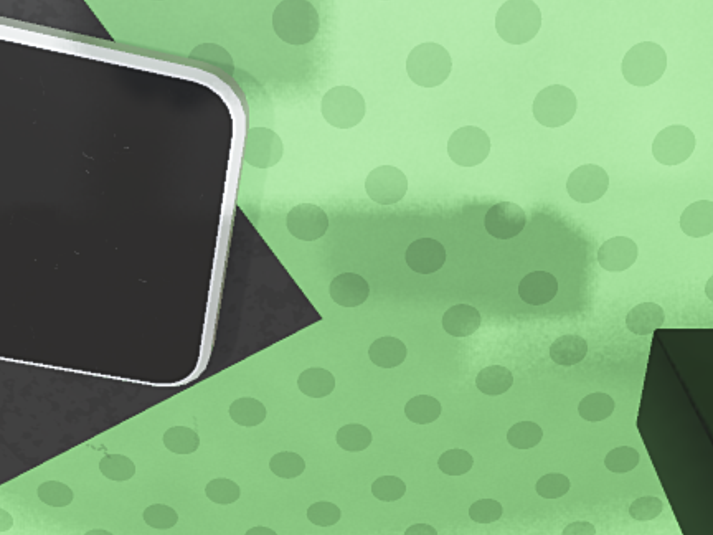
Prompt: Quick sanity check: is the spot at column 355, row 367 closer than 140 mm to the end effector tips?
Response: Yes

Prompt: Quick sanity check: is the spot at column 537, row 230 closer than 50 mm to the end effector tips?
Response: No

